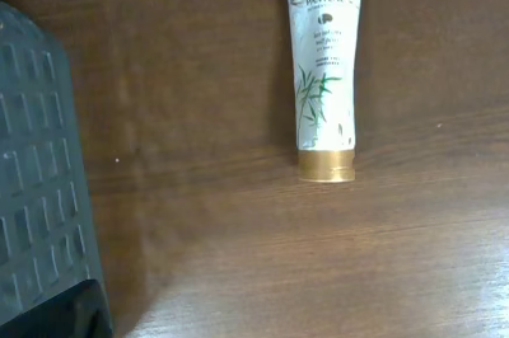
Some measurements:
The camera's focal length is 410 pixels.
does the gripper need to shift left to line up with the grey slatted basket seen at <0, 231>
Yes

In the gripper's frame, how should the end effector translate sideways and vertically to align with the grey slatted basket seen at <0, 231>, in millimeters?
186 mm to the left and 76 mm down

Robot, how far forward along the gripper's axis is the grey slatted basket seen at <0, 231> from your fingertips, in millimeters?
Around 127 mm

